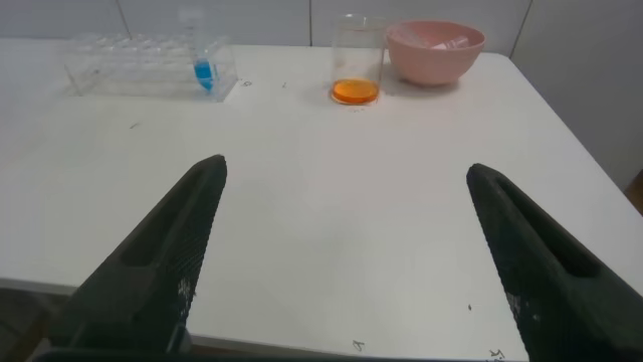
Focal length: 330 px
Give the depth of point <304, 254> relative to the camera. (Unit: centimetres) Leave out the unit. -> 28.0
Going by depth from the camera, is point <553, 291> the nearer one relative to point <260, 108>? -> Yes
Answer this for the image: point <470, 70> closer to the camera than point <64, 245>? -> No
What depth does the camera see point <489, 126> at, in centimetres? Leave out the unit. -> 43.5
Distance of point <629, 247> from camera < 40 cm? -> Yes
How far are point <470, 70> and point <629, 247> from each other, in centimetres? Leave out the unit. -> 38.7
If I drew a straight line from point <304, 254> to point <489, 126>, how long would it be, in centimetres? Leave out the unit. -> 31.8
